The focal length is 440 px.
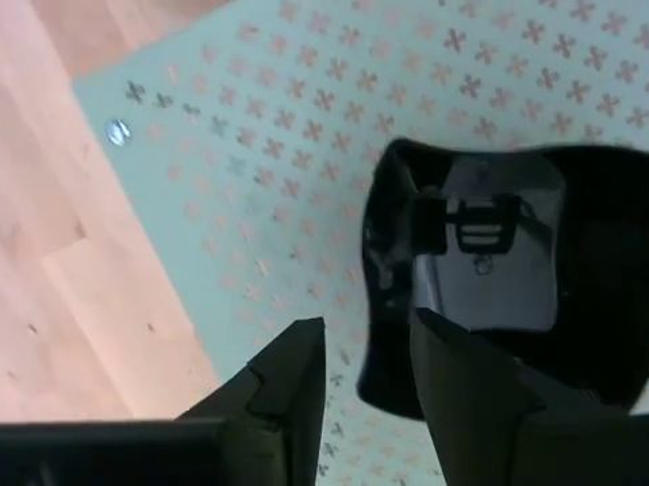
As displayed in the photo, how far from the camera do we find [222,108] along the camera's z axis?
0.160 metres

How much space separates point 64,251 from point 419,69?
302 millimetres

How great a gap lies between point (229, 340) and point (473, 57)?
5.63 inches

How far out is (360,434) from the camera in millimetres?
190

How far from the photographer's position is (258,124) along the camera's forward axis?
161mm

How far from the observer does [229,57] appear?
0.511 feet

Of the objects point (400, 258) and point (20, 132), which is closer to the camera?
point (400, 258)

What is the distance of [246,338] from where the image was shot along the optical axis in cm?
18.3

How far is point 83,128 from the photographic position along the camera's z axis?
0.306 metres

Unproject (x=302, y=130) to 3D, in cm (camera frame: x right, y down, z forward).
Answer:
(-0.8, -4.1, 16.0)

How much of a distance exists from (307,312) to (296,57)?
0.316ft

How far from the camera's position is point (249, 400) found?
0.063m

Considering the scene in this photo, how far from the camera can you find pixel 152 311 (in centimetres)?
33.9

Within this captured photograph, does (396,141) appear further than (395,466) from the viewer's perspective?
No

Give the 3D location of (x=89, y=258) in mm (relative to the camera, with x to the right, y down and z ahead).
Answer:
(-179, 12, 332)

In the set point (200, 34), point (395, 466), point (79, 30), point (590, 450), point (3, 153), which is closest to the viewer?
point (590, 450)

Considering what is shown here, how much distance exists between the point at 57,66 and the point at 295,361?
1.034ft
